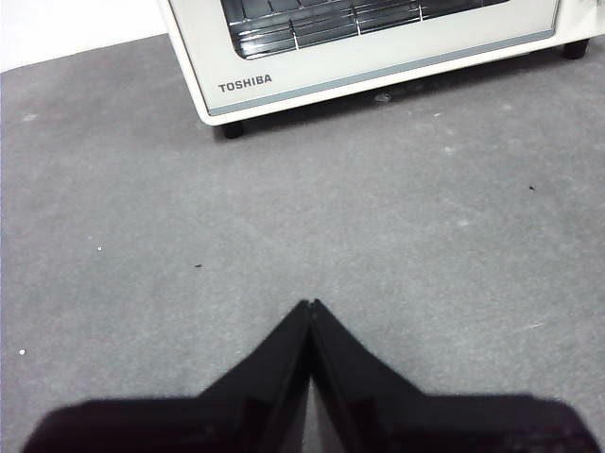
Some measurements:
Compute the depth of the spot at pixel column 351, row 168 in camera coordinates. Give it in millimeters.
The depth is 327mm.
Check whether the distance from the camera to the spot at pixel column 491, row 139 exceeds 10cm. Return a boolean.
True
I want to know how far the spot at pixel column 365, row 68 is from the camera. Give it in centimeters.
Estimated at 35.3cm.
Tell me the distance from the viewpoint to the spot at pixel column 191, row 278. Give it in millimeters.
Roughly 267mm from the viewpoint.
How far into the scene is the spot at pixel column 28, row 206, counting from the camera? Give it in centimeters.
Close to 35.8cm.
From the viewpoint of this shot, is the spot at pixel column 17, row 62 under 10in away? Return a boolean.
False
